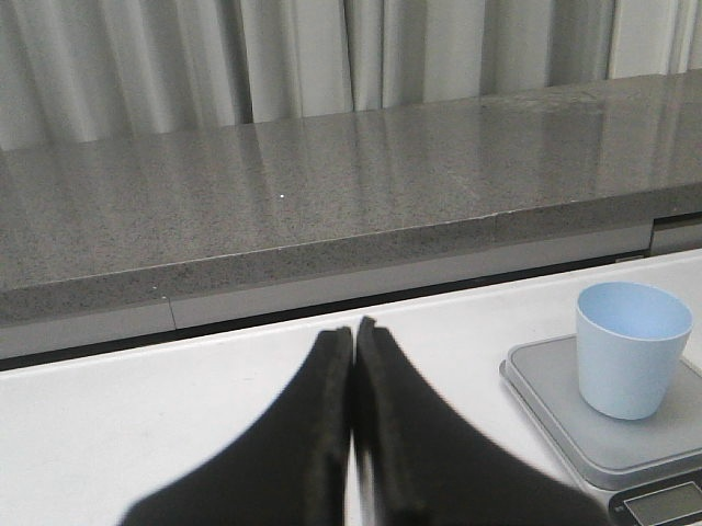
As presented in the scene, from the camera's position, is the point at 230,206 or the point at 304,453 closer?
the point at 304,453

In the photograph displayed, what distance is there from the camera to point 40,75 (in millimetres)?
1021

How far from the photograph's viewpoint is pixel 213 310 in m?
0.604

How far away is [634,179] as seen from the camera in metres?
0.674

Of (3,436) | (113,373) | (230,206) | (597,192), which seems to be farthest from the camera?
(230,206)

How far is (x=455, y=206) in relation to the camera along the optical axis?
0.641 m

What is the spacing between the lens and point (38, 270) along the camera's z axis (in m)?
0.577

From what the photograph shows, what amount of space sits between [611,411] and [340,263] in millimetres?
304

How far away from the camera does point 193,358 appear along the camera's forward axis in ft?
1.875

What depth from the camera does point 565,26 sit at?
1214 millimetres

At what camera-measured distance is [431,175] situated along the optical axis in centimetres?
74.8

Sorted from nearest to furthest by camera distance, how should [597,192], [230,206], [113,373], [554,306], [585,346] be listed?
[585,346]
[113,373]
[554,306]
[597,192]
[230,206]

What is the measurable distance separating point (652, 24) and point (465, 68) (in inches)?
16.82

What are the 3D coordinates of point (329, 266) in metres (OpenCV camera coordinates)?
(-0.025, 0.032, 0.603)

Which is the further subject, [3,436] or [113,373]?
[113,373]

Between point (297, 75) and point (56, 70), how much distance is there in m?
0.453

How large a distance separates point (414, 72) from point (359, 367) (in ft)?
3.855

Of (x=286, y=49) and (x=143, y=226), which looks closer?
(x=143, y=226)

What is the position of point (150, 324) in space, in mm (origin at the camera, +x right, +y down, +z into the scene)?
(-222, 95, 598)

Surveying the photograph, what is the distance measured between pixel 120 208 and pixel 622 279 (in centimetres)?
64.7

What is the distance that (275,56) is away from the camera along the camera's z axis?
1.119 meters

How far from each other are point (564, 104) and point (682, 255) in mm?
477

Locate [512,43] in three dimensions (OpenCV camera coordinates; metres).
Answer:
(0.363, -0.441, 1.221)
